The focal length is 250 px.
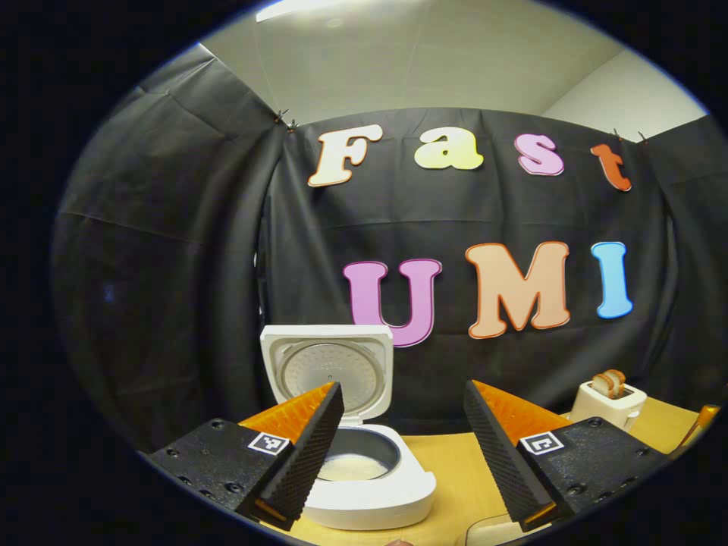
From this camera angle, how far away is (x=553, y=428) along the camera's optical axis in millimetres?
61

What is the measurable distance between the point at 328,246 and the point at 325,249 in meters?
0.015

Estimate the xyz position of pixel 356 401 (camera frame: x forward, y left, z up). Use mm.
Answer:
(426, 27, -292)

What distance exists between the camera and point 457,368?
2.014ft

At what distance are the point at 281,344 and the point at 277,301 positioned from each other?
15.94 inches

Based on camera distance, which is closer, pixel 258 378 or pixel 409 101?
pixel 258 378

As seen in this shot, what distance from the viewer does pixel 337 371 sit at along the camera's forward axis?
0.413 metres

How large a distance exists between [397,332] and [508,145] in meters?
0.797

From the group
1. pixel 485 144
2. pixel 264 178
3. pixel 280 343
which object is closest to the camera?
pixel 280 343

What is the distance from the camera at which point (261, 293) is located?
0.775m

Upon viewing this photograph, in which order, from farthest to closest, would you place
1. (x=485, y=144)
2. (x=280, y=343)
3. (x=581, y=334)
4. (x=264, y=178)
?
(x=264, y=178)
(x=485, y=144)
(x=581, y=334)
(x=280, y=343)

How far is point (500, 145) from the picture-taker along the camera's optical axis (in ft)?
2.043

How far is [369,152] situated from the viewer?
79.3cm

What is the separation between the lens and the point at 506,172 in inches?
23.96

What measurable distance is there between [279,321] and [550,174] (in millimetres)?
1062

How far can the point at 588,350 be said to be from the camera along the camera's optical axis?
0.465 metres

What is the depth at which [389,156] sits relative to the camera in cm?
76.2

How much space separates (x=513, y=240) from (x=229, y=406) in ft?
3.330

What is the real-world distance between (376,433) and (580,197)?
3.099 feet

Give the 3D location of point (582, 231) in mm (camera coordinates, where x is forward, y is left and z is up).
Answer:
(505, -657, 150)

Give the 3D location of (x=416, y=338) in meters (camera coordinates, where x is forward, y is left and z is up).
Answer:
(0.654, -0.146, -0.213)

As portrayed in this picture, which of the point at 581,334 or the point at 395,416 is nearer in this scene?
the point at 581,334
